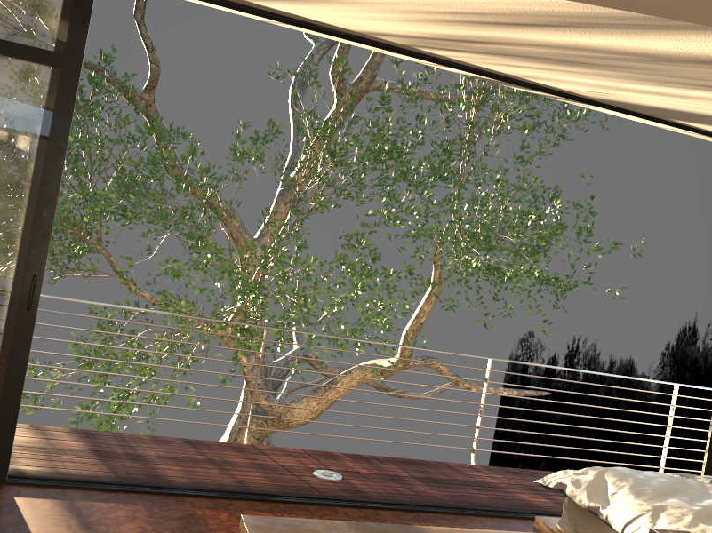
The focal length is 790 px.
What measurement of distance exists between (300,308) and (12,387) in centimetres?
373

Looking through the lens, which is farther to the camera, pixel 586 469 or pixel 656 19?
pixel 586 469

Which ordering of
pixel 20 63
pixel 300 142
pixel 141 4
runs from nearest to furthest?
pixel 20 63, pixel 141 4, pixel 300 142

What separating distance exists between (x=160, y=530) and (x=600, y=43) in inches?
108

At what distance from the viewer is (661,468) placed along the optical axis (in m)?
6.17

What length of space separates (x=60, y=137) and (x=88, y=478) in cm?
170

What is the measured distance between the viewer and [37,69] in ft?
12.1

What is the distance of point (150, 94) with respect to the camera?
37.8ft

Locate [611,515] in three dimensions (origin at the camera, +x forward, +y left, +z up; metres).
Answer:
(3.35, -1.09, -1.06)

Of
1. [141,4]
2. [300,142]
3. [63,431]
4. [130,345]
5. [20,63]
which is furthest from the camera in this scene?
[300,142]

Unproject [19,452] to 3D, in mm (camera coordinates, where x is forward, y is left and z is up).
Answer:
(4234, 1777, -980)

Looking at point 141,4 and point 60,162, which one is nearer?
point 60,162

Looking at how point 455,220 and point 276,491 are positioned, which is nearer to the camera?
point 276,491

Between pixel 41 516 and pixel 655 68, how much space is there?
3129 millimetres

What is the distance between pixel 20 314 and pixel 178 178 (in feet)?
15.2

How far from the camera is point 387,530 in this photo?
1.28m

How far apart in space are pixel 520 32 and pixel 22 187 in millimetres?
2395

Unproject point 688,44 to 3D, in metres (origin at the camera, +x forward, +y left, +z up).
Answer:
(2.23, -0.96, 0.64)

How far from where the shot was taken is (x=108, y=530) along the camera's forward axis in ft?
11.4

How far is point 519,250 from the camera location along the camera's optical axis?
8600mm

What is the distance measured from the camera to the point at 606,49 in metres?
2.64

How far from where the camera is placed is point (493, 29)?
2.81 meters

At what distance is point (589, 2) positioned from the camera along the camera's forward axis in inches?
78.8
